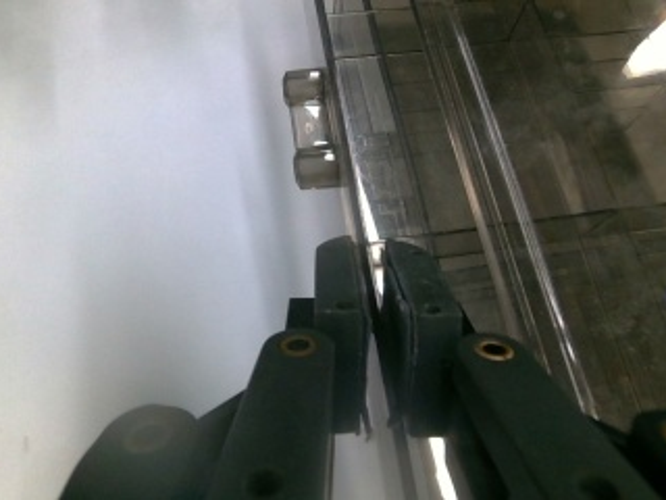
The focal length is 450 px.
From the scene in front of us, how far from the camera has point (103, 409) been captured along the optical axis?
17.7 centimetres

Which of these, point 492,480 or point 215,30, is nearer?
point 492,480

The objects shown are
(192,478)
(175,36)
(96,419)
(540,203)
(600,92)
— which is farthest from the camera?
(175,36)

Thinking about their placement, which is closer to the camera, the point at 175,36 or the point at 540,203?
the point at 540,203

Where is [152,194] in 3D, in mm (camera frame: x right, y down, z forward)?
(-84, -26, 210)

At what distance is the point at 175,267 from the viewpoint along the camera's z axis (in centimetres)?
19.7

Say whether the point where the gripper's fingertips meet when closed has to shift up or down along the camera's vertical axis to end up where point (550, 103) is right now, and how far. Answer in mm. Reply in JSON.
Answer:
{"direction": "up", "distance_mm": 77}

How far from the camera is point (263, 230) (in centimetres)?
20.4

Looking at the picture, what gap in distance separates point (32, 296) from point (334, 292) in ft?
0.554

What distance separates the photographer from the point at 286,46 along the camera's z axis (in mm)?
242

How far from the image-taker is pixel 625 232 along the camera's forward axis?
19.9 cm

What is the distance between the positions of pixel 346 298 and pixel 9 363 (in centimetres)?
17.2

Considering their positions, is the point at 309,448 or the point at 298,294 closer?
the point at 309,448

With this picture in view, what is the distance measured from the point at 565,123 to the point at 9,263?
0.262 m

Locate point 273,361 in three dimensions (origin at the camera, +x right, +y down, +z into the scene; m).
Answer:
(-0.009, 0.016, 0.066)

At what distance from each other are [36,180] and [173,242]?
0.248 feet

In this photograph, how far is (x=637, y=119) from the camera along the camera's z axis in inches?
8.55

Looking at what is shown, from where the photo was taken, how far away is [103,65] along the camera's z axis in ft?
0.772

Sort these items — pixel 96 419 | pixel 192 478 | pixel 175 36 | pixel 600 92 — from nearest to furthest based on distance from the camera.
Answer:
1. pixel 192 478
2. pixel 96 419
3. pixel 600 92
4. pixel 175 36

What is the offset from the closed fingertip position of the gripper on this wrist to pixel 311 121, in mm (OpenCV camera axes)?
(-15, -47, 31)

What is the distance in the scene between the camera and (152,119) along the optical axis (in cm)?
22.4

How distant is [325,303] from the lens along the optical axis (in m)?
0.081

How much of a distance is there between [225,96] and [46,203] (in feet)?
0.324

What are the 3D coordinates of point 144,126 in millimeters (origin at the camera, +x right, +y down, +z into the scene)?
(-94, -62, 223)

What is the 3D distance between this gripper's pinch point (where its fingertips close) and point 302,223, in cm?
9.8

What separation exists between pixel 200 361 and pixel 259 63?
0.154 metres

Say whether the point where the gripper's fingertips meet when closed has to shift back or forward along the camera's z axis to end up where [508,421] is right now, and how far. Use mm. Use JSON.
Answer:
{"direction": "back", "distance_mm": 56}
